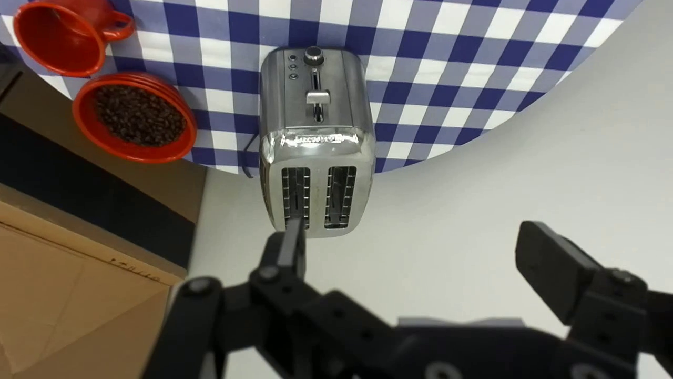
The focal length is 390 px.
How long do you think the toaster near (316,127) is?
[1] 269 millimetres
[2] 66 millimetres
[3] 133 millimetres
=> 1
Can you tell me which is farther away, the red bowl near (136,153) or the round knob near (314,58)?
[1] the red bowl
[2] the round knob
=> 1
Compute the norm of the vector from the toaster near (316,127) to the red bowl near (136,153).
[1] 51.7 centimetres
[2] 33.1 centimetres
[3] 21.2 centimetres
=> 2
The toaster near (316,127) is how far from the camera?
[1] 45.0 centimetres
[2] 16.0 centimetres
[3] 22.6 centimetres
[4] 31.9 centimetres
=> 1
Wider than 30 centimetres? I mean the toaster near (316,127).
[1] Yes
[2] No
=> 2
